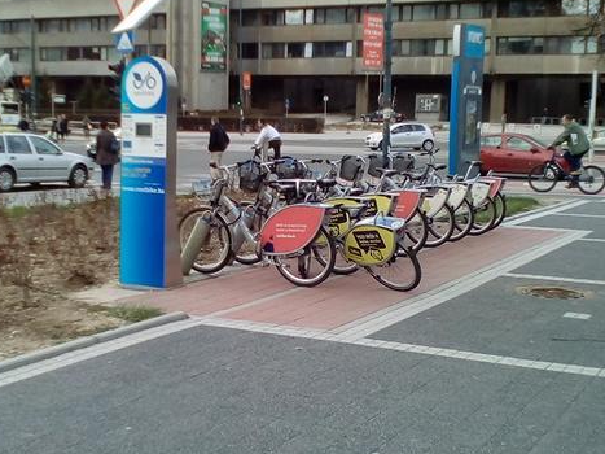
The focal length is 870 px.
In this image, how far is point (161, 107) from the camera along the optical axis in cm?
900

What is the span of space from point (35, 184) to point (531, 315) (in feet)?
59.8

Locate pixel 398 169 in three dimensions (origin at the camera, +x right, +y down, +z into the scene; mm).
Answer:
(1650, -993, 15154)

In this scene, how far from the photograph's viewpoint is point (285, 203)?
11.1m

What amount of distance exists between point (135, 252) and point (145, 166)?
3.00 feet

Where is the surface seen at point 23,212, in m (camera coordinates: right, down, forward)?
(-4.69, -0.25, 14.59)

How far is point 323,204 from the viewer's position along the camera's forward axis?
974cm

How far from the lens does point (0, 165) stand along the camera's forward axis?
21.6m

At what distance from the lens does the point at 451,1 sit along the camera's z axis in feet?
259

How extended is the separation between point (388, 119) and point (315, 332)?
15019 millimetres

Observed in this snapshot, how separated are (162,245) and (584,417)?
500 cm

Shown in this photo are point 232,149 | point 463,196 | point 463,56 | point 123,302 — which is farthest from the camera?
point 232,149

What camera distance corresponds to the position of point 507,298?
9.14 m

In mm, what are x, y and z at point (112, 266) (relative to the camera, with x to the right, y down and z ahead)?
(-2302, 477, 10502)

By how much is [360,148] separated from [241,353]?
4395cm

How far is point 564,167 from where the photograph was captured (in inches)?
918

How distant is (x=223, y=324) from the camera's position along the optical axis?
7741mm

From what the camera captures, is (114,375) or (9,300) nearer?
(114,375)

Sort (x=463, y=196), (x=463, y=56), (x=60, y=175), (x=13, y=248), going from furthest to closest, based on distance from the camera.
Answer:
(x=60, y=175) > (x=463, y=56) > (x=463, y=196) > (x=13, y=248)

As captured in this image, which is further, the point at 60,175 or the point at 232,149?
the point at 232,149

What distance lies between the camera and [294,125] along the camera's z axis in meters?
67.4

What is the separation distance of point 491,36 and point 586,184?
57.3 metres

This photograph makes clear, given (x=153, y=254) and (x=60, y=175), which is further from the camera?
(x=60, y=175)
